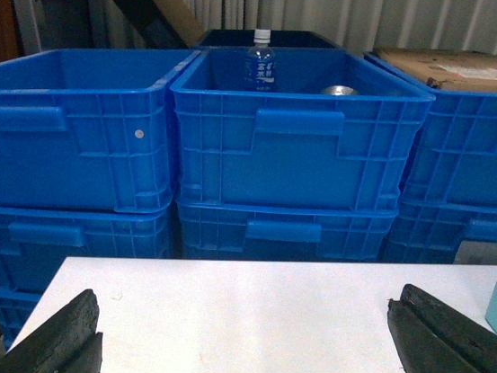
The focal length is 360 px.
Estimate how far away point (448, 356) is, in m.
0.082
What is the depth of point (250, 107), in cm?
43.4
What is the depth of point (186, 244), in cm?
55.6
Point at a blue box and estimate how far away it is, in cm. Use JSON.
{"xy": [294, 146], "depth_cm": 45.8}
